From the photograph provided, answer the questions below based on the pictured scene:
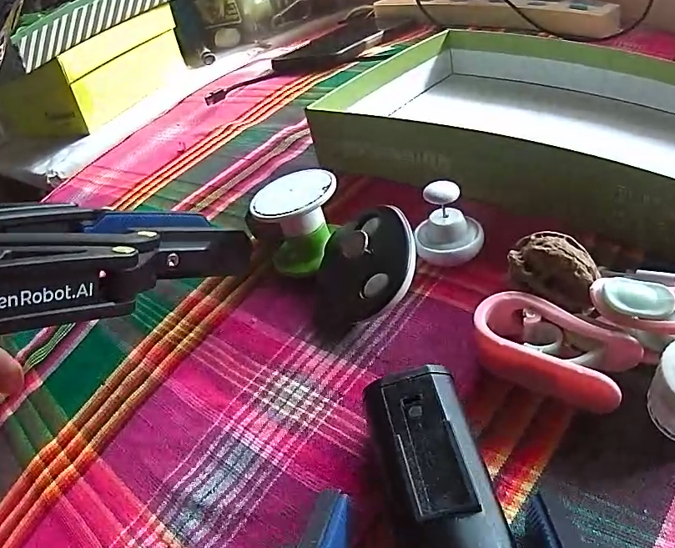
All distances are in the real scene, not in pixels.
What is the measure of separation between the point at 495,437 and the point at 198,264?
0.118 m

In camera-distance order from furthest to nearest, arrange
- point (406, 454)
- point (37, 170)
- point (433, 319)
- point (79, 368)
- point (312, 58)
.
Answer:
1. point (37, 170)
2. point (312, 58)
3. point (79, 368)
4. point (433, 319)
5. point (406, 454)

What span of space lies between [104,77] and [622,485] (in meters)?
0.563

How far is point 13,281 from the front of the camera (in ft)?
0.375

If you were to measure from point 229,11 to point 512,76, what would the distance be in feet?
1.449

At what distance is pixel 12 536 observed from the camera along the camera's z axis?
0.472 feet

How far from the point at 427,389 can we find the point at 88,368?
0.151 m

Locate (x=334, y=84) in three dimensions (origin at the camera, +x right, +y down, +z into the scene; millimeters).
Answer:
(-7, -147, 379)

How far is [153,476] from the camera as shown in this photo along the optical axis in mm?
150

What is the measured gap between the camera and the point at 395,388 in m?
0.128

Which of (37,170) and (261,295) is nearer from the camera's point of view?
(261,295)

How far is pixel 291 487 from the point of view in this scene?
135mm

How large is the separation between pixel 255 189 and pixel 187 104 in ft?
0.740

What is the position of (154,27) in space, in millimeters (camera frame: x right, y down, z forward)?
(-212, -282, 505)

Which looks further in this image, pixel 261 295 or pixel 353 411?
pixel 261 295

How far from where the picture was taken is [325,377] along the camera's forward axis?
163 millimetres

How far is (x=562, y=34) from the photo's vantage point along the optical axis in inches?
16.20

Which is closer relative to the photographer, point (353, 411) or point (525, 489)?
point (525, 489)

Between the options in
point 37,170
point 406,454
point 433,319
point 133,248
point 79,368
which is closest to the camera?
point 406,454

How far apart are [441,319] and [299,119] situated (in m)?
0.217

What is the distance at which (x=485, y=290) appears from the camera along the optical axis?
0.175 meters

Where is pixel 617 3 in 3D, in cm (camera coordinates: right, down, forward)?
(28.7, -32.2, 45.8)

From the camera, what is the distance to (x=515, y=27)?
1.448 ft
